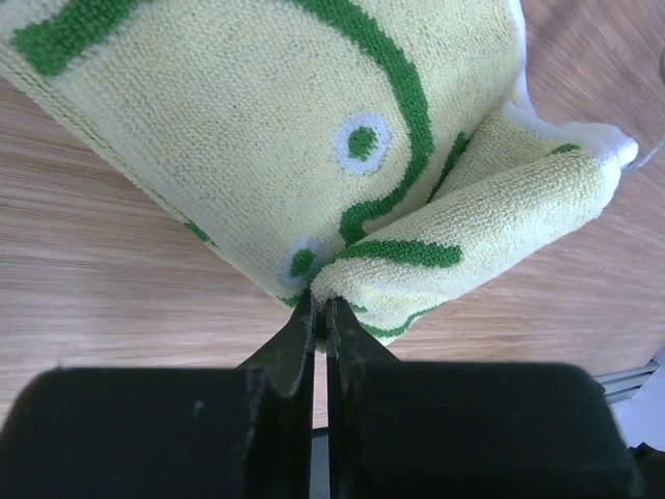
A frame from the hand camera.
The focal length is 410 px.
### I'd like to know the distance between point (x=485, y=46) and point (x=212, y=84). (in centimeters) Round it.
9 cm

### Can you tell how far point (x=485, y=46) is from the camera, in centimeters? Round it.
14 cm

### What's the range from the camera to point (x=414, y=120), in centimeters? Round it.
14 cm

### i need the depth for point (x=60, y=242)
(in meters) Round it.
0.11 m

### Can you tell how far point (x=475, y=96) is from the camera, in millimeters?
145 mm

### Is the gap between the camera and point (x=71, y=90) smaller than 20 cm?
Yes

